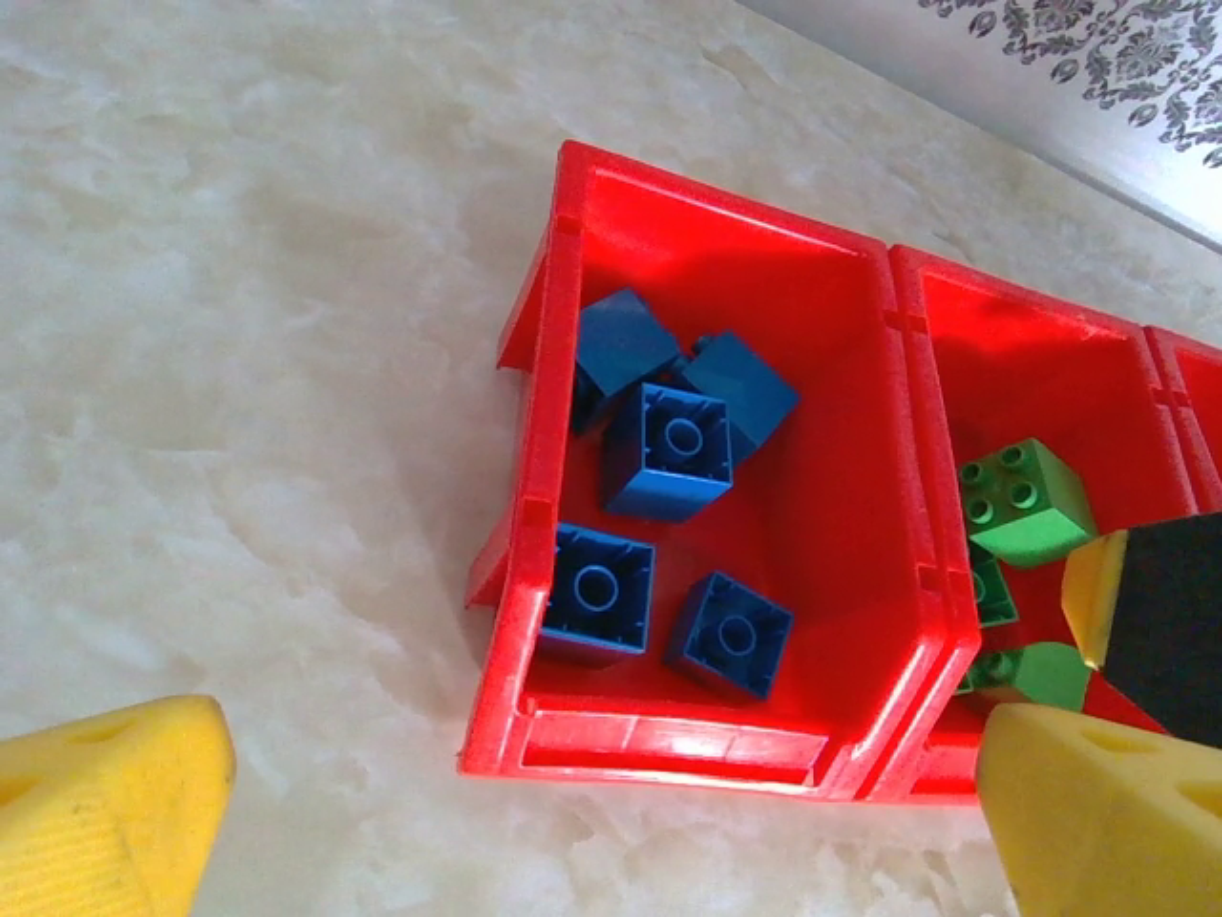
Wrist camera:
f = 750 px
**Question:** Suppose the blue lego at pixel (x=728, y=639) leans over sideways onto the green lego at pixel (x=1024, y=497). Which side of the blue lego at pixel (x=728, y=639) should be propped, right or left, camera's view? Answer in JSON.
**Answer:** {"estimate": "right"}

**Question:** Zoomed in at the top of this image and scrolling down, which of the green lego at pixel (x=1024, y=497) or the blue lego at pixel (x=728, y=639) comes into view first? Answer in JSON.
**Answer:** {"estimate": "the green lego"}

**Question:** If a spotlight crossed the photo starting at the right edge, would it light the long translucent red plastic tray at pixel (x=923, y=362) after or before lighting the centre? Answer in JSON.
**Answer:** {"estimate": "before"}

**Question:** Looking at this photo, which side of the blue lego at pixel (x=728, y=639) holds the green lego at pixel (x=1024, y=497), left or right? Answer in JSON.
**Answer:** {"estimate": "right"}

